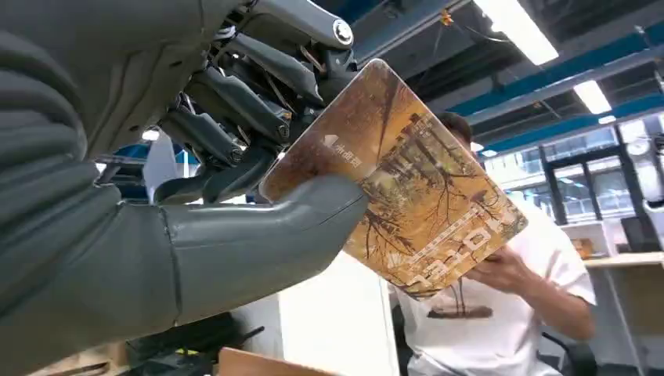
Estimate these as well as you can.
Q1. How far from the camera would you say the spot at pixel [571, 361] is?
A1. Its depth is about 77.0 centimetres.

